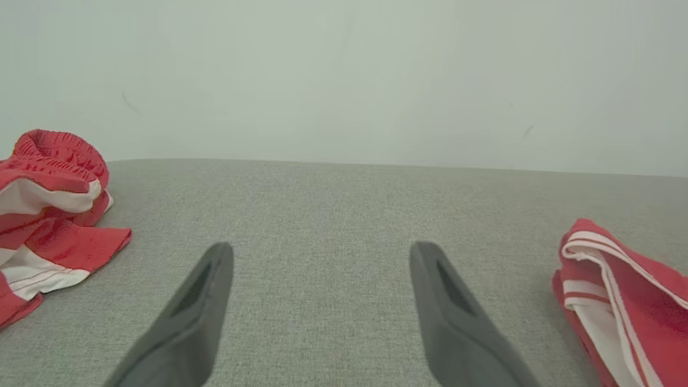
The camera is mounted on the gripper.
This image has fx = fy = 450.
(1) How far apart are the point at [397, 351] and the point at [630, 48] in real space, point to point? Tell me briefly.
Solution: From the point at [397, 351] to the point at [630, 48] it is 581 mm.
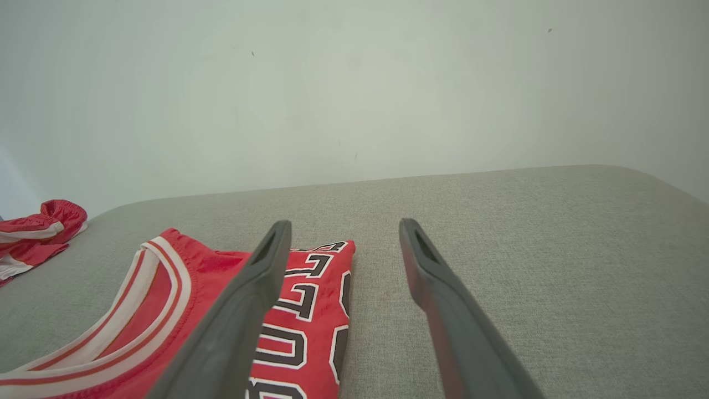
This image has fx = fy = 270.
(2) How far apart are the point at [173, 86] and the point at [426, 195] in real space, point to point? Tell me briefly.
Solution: From the point at [173, 86] to the point at [426, 195] it is 632 mm.
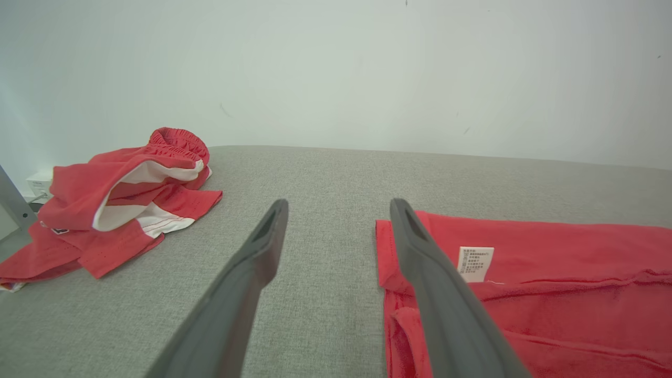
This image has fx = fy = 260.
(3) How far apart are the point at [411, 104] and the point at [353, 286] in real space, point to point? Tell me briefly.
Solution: From the point at [411, 104] to the point at [353, 286] it is 480 mm.
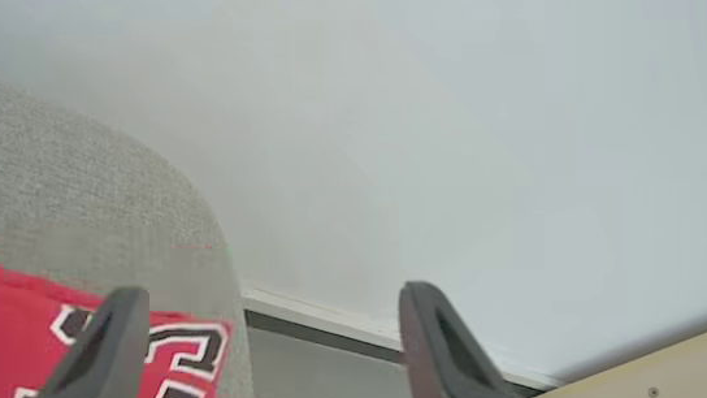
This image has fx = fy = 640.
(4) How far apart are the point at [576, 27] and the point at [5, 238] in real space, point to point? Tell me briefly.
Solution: From the point at [576, 27] to the point at [5, 238] it is 357 mm.
